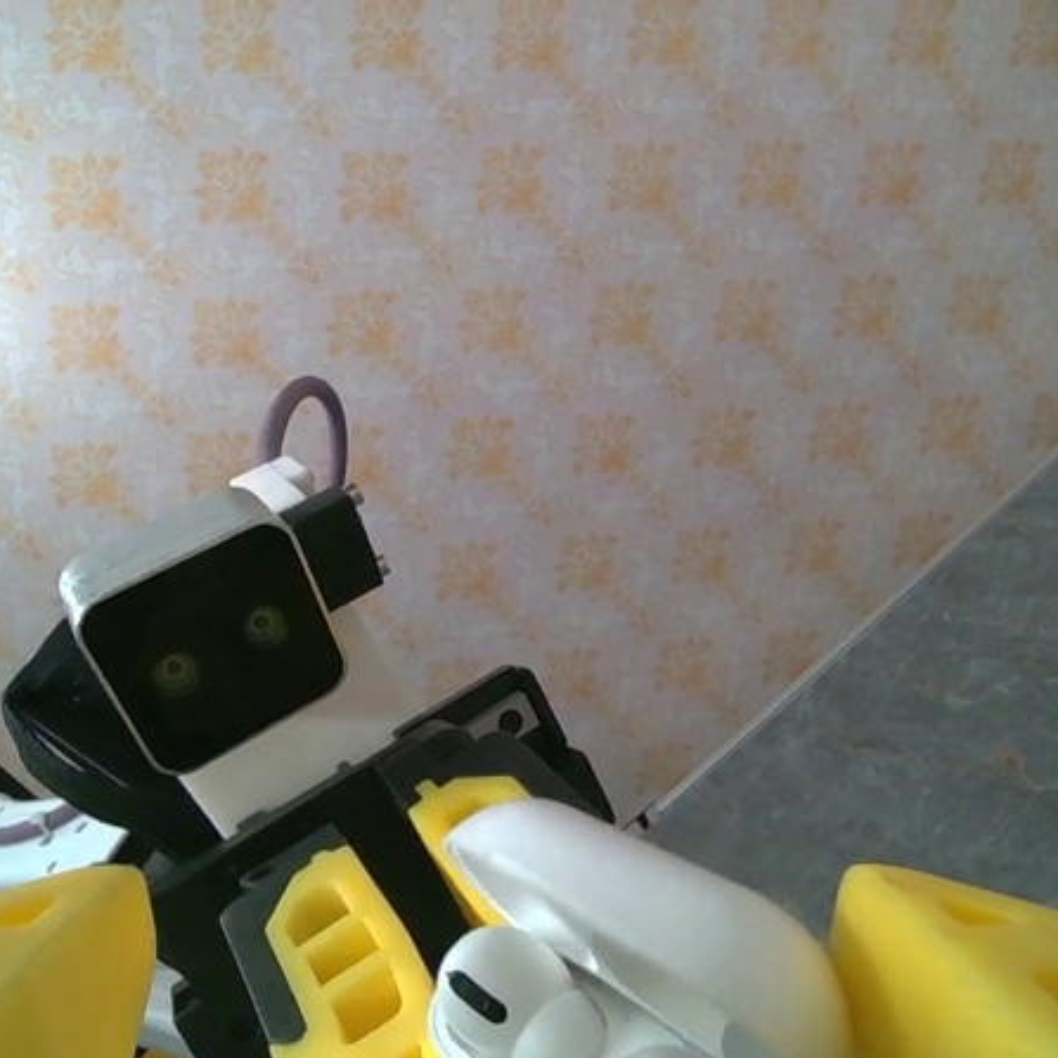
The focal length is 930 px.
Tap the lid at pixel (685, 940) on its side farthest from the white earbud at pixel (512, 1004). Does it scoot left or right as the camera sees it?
left
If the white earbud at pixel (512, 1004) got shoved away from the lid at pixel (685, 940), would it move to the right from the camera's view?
no
